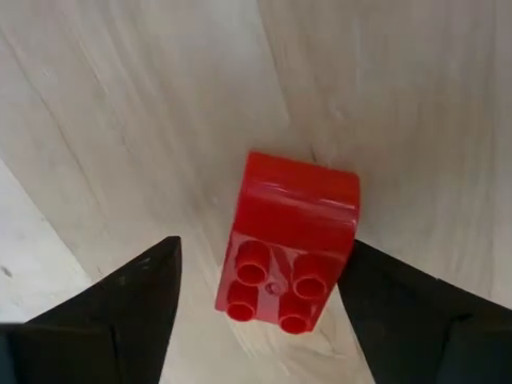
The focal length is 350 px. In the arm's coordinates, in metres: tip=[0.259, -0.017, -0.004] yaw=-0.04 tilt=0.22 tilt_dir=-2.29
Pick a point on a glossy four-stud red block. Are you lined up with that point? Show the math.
Glossy four-stud red block: at (291, 247)
Going straight down, the gripper lands at: (263, 255)
Error right in the picture ≈ 0.008 m
Error up in the picture ≈ 0.014 m
Picture right, in the arm's axes = (cos(yaw), sin(yaw)) = (cos(-0.04), sin(-0.04)) = (0.999, -0.040)
Picture up, in the arm's axes = (-sin(yaw), cos(yaw)) = (0.040, 0.999)
Move = error right × picture right + error up × picture up = 0.008 × (0.999, -0.040) + 0.014 × (0.040, 0.999) = (0.009, 0.014) m
Target = tip + move = (0.259, -0.017) + (0.009, 0.014) = (0.268, -0.003) m
Length of the move = √(0.009² + 0.014²) = 0.017 m
Lined up (within 0.02 m)? 0.017 < 0.02, so yes
